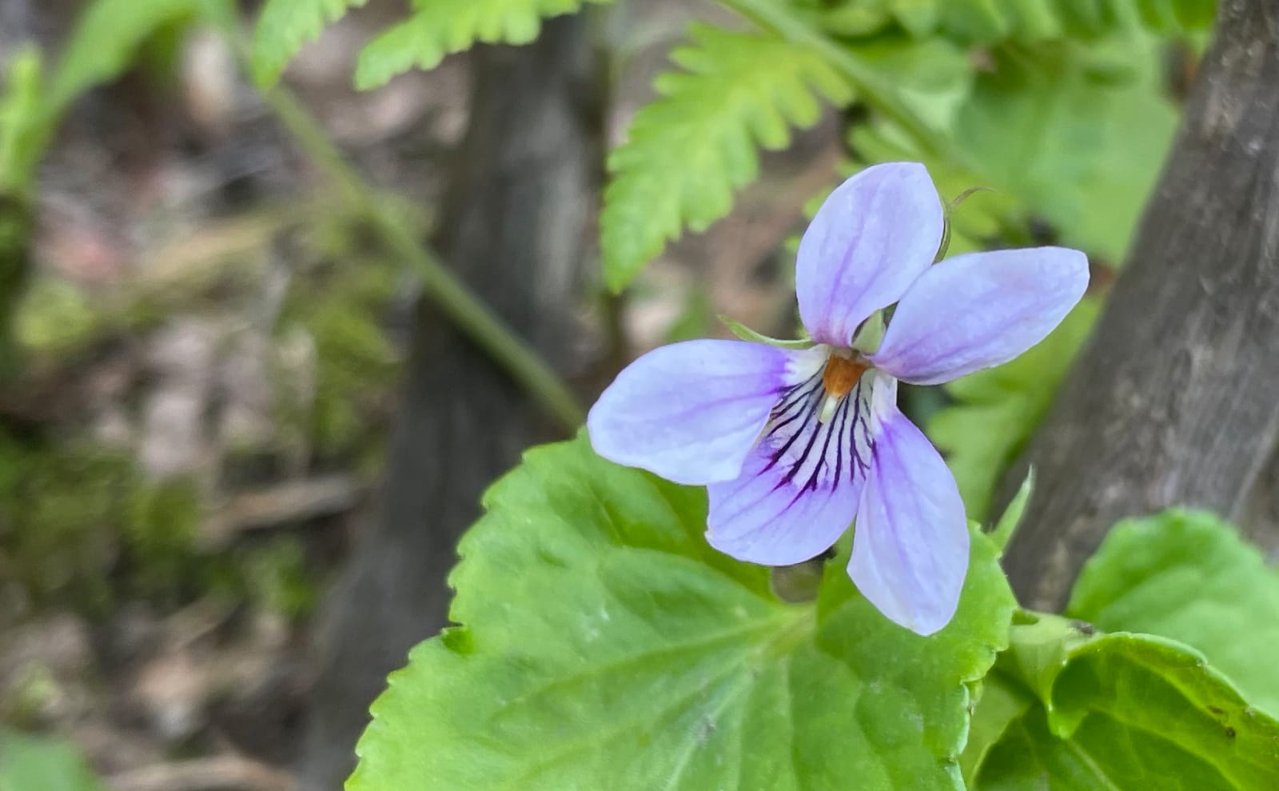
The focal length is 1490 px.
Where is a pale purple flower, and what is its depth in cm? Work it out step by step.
Position in the image: (844, 397)
Edge pixels: (710, 539), (1040, 247)
Span in pixels = √((1040 − 710)² + (539 − 247)²) = 441 px
Actual span ≈ 2.0 cm
Depth = focal length × actual span ÷ span in pixels = 1490 × 2.0 ÷ 441 = 6.8 cm
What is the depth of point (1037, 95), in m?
0.12
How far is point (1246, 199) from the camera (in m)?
0.08
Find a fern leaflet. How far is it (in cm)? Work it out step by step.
Position in the image: (705, 137)
Edge pixels: (603, 249), (794, 45)
Span in pixels = √((794 − 603)² + (249 − 45)²) = 279 px
Actual span ≈ 1.8 cm
Depth = focal length × actual span ÷ span in pixels = 1490 × 1.8 ÷ 279 = 9.6 cm
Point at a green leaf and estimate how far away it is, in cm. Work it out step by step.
Position in the image: (665, 657)
Edge pixels: (420, 646), (978, 677)
Span in pixels = √((978 − 420)² + (677 − 646)²) = 559 px
Actual span ≈ 2.9 cm
Depth = focal length × actual span ÷ span in pixels = 1490 × 2.9 ÷ 559 = 7.7 cm
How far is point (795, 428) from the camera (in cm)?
7.3
